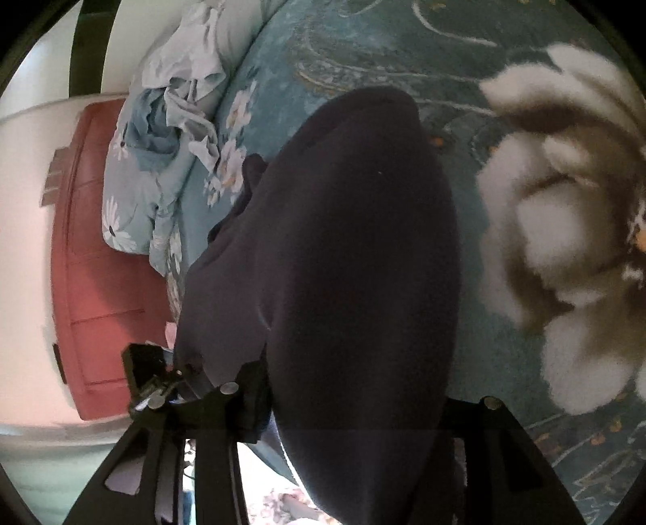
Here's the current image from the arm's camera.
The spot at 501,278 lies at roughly 3.2 in from the camera.
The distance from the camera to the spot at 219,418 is 2.4 in.
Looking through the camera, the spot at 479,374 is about 3.6 in away.
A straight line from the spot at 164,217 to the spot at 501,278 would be 30.0 in long.
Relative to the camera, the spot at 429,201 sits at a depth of 3.4 in.
